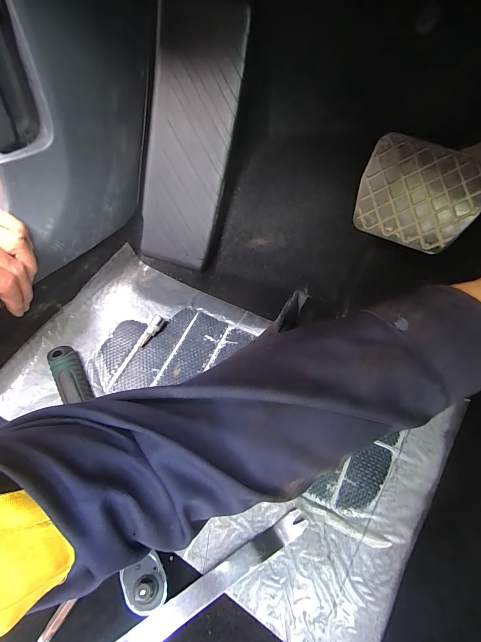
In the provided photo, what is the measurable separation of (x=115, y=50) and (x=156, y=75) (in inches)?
1.98

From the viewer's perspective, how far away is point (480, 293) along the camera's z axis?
0.208 meters

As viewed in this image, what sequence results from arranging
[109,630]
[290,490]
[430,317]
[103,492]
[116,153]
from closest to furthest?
[103,492] → [290,490] → [430,317] → [109,630] → [116,153]

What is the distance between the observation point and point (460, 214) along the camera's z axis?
0.286 metres

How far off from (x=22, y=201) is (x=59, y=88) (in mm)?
113

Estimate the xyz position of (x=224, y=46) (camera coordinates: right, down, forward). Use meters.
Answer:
(-0.018, -0.270, 0.371)

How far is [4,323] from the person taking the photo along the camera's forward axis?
0.358 metres

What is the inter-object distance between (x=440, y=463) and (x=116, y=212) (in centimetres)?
48.6

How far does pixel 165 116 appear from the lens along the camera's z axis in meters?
0.412

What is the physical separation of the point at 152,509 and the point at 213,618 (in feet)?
0.604

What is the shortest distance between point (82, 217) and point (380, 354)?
37.2 cm

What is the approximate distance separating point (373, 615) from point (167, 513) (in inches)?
8.98

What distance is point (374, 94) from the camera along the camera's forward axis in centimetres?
42.6

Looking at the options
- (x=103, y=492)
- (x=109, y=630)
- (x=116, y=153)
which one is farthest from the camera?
(x=116, y=153)

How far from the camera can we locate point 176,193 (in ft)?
1.429

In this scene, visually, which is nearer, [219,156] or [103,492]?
[103,492]

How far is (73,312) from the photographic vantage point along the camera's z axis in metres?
0.428

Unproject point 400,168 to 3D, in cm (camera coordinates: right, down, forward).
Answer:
(13.3, -12.0, 29.5)

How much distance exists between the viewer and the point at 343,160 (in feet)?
1.447

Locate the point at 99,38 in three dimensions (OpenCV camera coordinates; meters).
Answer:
(-0.137, -0.262, 0.344)

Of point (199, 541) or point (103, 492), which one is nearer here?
point (103, 492)

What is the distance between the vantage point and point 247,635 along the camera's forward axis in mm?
234

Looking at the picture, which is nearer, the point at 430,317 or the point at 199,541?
the point at 430,317
